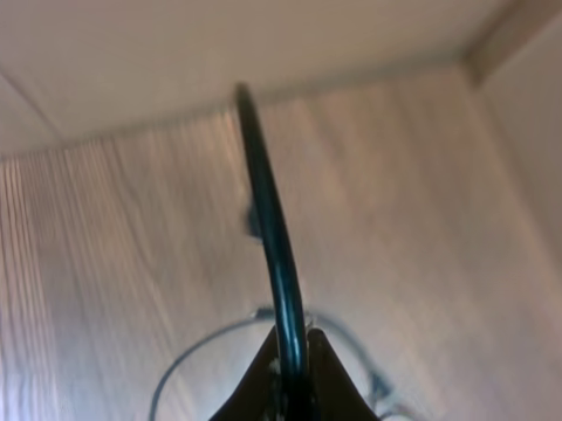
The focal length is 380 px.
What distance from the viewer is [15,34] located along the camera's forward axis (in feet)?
1.05

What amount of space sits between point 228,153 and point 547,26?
44.5cm

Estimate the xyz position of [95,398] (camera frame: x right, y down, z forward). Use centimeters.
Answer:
(-20.1, 20.4, 42.2)

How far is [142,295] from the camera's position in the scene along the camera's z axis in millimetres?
458

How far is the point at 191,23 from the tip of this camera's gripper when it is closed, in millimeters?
357

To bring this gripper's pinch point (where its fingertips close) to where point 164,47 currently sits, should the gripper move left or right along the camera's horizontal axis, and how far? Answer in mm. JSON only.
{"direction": "left", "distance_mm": 120}

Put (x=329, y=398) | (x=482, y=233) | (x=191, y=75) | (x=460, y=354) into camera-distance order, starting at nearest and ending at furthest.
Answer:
(x=329, y=398) < (x=191, y=75) < (x=460, y=354) < (x=482, y=233)

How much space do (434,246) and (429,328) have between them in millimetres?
114

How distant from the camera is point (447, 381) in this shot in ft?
1.58

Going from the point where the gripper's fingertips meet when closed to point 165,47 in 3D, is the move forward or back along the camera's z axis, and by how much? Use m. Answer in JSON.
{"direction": "forward", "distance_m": 0.291}

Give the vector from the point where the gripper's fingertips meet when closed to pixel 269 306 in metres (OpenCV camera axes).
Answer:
(-0.018, 0.086, 0.379)

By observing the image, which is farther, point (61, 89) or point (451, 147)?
point (451, 147)

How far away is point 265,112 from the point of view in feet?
1.79

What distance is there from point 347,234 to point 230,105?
0.24 meters

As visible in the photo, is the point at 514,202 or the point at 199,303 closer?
the point at 199,303

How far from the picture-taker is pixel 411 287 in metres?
0.51

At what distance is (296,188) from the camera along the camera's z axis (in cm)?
52.2

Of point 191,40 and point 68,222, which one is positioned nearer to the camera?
point 191,40

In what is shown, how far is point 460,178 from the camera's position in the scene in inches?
22.28

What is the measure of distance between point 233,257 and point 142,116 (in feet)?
0.69

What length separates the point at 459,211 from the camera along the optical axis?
550 mm

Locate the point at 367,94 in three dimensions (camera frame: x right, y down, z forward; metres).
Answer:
(0.134, -0.180, 0.581)

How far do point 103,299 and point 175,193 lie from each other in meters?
0.15

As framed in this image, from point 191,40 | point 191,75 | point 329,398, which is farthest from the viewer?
point 191,75

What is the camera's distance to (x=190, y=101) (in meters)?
0.49

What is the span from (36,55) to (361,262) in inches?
16.38

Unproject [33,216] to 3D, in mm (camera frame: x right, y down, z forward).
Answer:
(-292, 8, 464)
